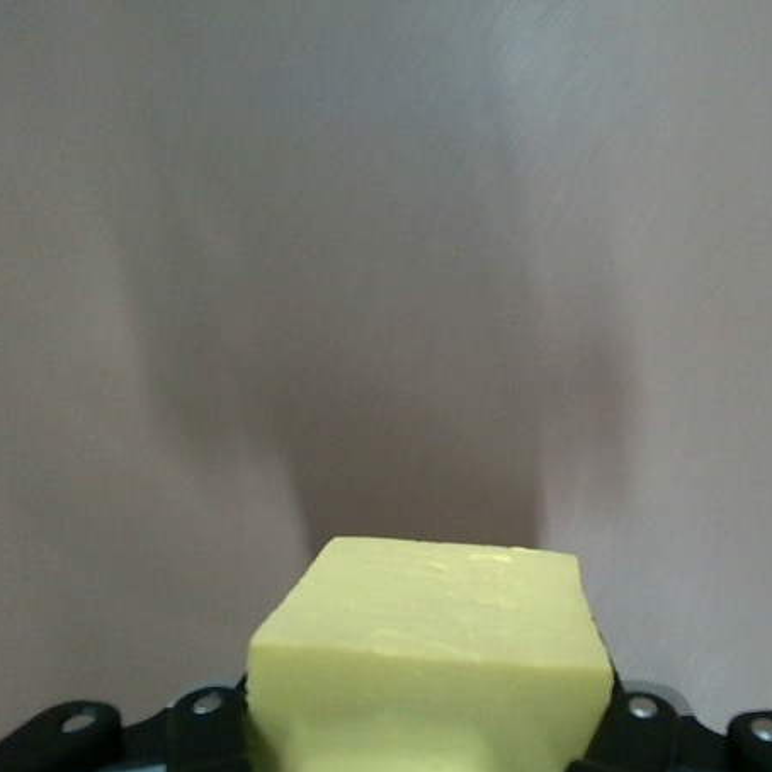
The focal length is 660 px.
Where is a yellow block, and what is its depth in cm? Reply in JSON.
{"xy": [432, 679], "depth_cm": 10.5}
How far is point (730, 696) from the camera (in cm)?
20.3
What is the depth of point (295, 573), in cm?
20.6
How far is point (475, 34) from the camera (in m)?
0.18
